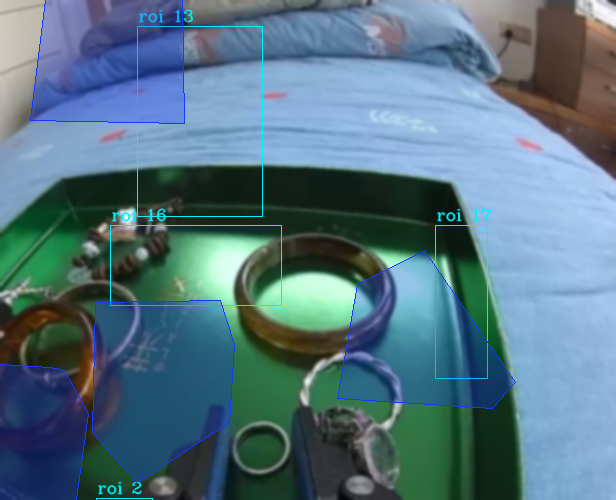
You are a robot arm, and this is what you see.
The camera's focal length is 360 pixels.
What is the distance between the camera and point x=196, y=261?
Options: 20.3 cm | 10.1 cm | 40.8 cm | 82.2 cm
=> 20.3 cm
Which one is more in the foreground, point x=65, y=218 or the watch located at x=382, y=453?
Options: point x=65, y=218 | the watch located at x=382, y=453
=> the watch located at x=382, y=453
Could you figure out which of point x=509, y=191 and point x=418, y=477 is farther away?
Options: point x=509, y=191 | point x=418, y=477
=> point x=509, y=191
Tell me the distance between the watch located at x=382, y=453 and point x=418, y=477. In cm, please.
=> 2.2 cm.
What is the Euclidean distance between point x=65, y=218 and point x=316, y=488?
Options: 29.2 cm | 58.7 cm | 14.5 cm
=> 29.2 cm
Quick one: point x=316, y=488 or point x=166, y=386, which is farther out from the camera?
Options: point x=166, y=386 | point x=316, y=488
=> point x=166, y=386
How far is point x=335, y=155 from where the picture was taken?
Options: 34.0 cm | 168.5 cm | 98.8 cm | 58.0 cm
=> 34.0 cm
